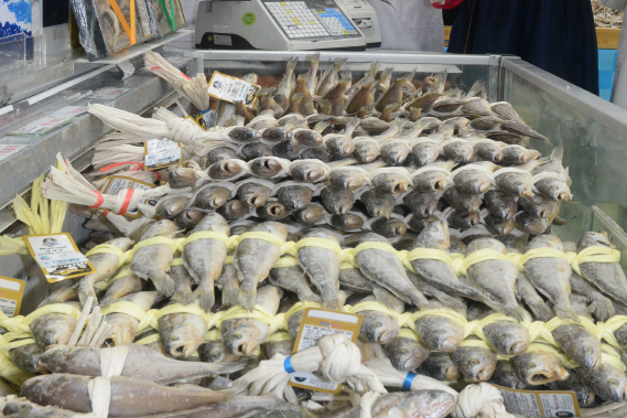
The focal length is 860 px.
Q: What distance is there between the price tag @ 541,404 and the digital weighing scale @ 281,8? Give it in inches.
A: Best guess: 48.5 inches.
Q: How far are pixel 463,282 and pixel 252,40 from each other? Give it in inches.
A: Close to 39.7 inches.
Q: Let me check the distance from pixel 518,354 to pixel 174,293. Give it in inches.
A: About 15.7 inches, straight-line.
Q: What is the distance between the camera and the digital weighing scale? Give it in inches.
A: The digital weighing scale sits about 74.3 inches away.
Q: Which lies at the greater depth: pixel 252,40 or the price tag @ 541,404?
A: Pixel 252,40, by depth.
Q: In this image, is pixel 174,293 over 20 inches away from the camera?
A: Yes.
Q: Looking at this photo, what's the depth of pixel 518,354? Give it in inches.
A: That's 36.6 inches.
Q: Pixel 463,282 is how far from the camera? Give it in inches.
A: Around 39.7 inches.
